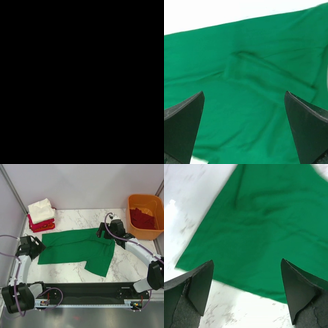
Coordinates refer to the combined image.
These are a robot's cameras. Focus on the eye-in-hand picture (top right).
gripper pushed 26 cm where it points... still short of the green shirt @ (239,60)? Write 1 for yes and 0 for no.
0

